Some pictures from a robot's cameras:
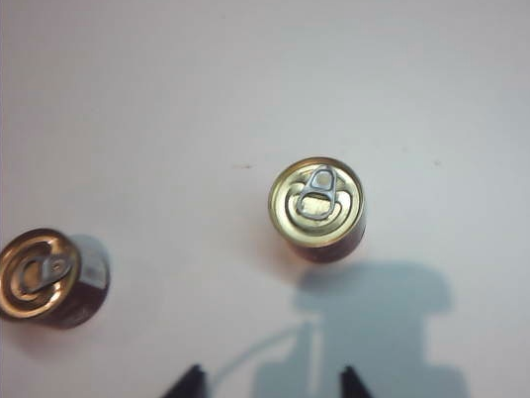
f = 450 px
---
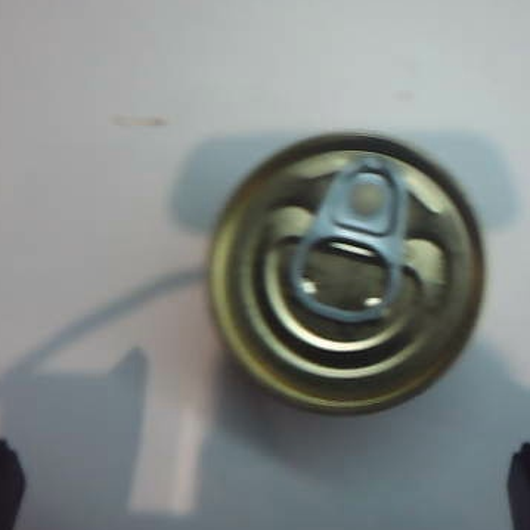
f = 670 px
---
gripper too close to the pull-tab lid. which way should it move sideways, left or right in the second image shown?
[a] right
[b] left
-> [b]
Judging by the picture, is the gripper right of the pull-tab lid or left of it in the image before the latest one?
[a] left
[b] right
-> [b]
